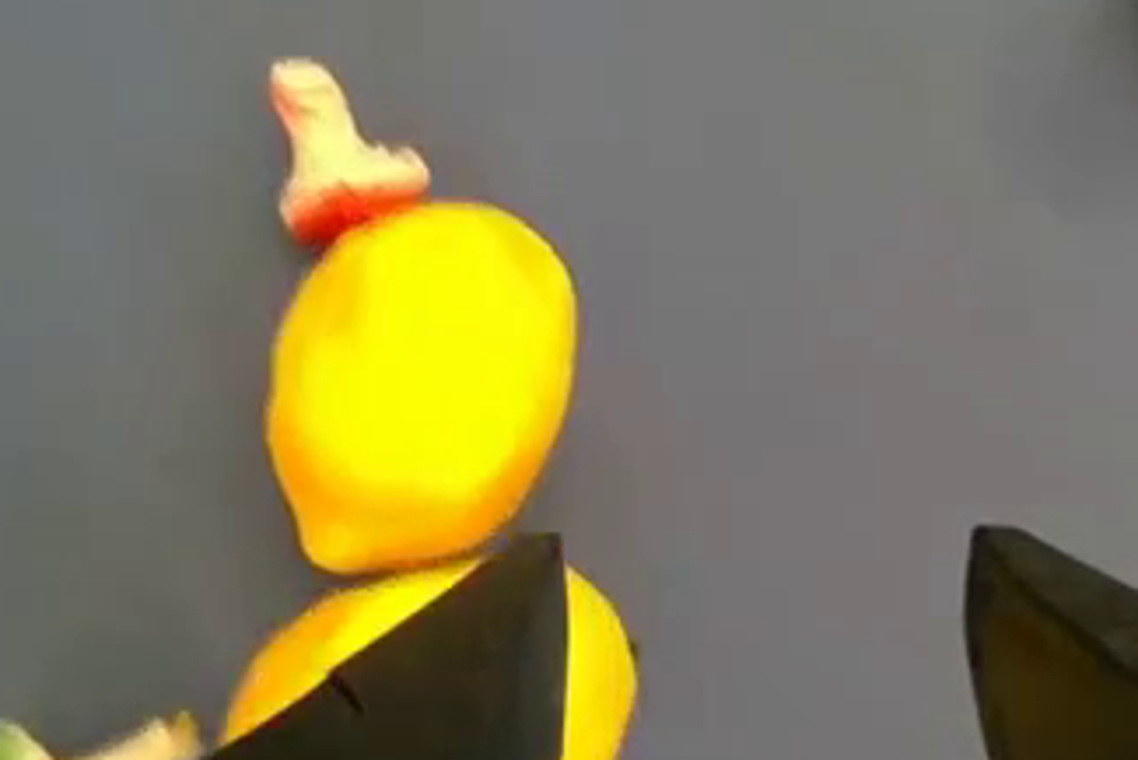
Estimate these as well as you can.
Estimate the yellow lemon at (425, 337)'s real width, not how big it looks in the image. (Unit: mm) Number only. 50
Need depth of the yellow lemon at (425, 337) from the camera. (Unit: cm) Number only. 18.6
